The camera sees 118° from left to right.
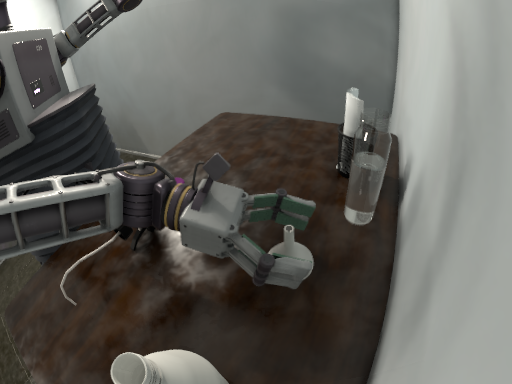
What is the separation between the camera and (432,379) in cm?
8.9

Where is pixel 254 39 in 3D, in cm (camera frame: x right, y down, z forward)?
(-0.8, -76.9, 109.0)

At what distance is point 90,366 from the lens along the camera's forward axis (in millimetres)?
234

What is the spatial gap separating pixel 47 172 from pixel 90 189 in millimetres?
447

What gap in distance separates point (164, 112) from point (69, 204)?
166.9 centimetres

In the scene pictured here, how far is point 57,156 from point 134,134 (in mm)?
1751

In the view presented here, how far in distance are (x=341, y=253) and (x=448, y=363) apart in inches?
10.94

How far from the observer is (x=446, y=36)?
0.179 m

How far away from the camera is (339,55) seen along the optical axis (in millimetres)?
965

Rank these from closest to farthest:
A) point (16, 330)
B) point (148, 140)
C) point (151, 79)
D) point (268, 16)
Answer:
point (16, 330) < point (268, 16) < point (151, 79) < point (148, 140)

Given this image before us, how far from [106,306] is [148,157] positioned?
2.048 m

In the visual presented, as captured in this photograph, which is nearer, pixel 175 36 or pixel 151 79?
pixel 175 36

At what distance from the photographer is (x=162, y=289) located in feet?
1.113

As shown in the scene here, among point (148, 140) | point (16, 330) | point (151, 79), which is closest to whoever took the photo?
point (16, 330)

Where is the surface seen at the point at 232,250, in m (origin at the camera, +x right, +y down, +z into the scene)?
(-0.029, 0.072, 0.298)

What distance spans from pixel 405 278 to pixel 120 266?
0.436 m

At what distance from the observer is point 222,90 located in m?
1.373

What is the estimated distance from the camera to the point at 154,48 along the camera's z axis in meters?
1.370

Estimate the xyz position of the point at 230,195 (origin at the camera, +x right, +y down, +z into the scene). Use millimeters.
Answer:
(-32, 4, 313)

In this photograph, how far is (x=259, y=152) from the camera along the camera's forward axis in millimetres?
617

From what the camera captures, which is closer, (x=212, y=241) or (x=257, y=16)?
(x=212, y=241)

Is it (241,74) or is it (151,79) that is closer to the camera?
(241,74)

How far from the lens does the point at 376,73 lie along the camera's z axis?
93.6 cm
